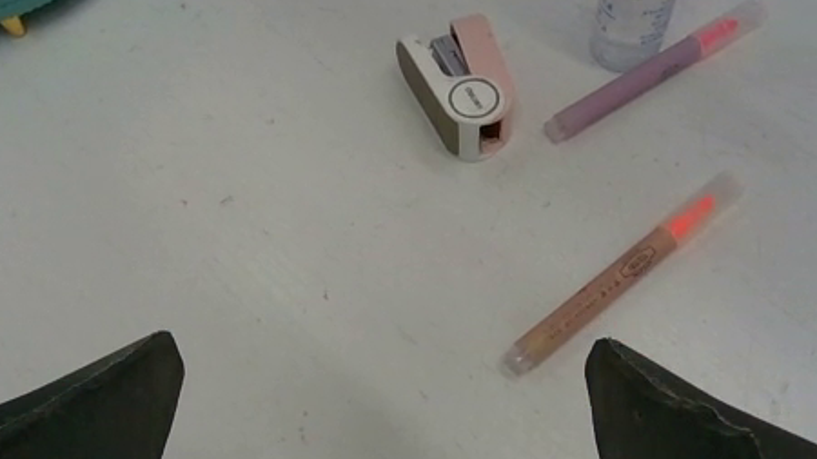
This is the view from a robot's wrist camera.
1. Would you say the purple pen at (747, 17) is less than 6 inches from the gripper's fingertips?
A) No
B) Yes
A
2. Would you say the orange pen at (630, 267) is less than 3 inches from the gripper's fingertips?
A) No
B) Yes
A
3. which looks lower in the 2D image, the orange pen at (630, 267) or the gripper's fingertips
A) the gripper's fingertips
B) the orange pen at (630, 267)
A
